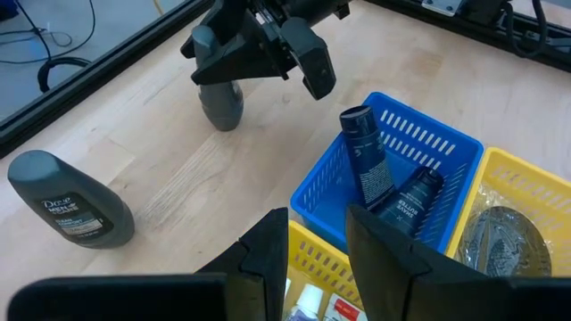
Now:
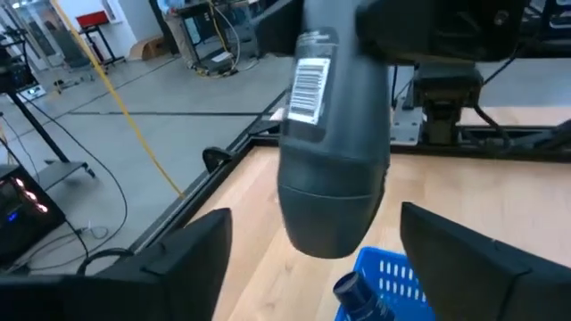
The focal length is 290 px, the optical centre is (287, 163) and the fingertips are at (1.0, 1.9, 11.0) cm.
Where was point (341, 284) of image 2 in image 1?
[349, 113]
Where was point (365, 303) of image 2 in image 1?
[366, 135]
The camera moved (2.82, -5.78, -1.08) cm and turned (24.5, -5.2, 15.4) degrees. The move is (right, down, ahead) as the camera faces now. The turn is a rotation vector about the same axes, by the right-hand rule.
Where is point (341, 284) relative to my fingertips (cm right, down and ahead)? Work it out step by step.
Match in image 1: (349, 113)
Lens distortion: small
With the camera's turn undone = (349, 113) rotated by (-24.5, 5.2, -15.4) degrees = (379, 219)
Shift in y = 219 - 284 = -65 px
Pixels from centre = 219 - 163 = 56 px
Depth = (focal length * move down - pixels from centre * move ahead) / shift = (290 * (-5.78) - 56 * (-1.08)) / (-65) = (-1676.2 - (-60.48)) / (-65) = -1615.72 / (-65) = 24.9 cm
Right of the camera = (x - centre x) * depth / focal length = (341 - 287) * 24.9 / 290 = 4.6 cm
Down from the camera = (y - centre y) * depth / focal length = (284 - 163) * 24.9 / 290 = 10.4 cm
Offset = (right, down, depth) - fingertips = (4.6, 10.4, 24.9) - (1.0, 1.9, 11.0) = (3.6, 8.5, 13.9) cm
Between the fingers? no
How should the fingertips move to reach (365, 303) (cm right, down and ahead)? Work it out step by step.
Match in image 1: (366, 135)
Lens distortion: small
With the camera's turn undone = (366, 135) rotated by (-24.5, 5.2, -15.4) degrees = (405, 236)
Shift in y = 236 - 303 = -67 px
Pixels from centre = 236 - 163 = 73 px
Depth = (focal length * move down - pixels from centre * move ahead) / shift = (290 * (-5.78) - 73 * (-1.08)) / (-67) = (-1676.2 - (-78.84)) / (-67) = -1597.36 / (-67) = 23.8 cm
Right of the camera: about 6.4 cm
Down from the camera: about 11.7 cm
Offset = (right, down, depth) - fingertips = (6.4, 11.7, 23.8) - (1.0, 1.9, 11.0) = (5.4, 9.8, 12.8) cm
Between the fingers? no
